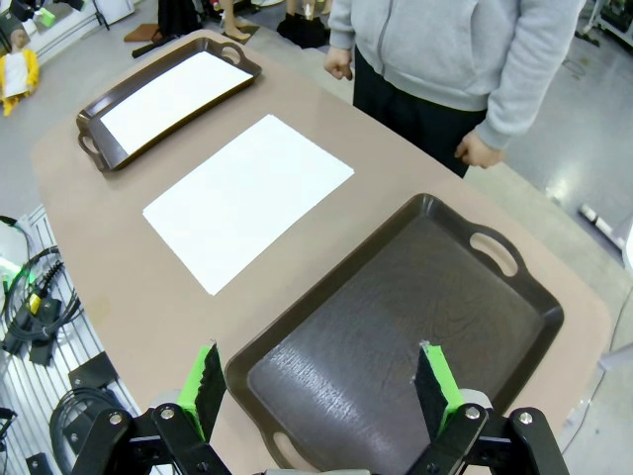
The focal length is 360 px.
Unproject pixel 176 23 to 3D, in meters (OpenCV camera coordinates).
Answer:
(-1.161, -1.848, 2.384)

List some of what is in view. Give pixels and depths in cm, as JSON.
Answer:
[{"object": "empty tray", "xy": [396, 317], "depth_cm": 45.0}]

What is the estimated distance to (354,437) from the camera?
38.2 centimetres

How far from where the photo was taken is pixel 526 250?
48.8 centimetres

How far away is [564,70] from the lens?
2.218 m

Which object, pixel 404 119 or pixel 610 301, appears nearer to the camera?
pixel 404 119

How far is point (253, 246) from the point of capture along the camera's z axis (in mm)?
516

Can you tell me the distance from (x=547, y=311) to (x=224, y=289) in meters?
0.461

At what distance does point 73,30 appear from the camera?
267.8cm

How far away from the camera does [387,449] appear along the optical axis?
373 mm

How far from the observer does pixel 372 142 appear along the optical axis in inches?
23.55

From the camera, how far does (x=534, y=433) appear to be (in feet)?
0.240

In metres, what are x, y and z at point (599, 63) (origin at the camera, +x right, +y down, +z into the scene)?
(2.781, -1.802, 2.352)

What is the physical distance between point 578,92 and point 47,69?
4927 millimetres

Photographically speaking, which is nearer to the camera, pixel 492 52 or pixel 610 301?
pixel 492 52

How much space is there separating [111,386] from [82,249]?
0.256 meters

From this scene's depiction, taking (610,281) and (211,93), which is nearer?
(211,93)

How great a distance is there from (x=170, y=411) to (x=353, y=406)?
35.3 cm
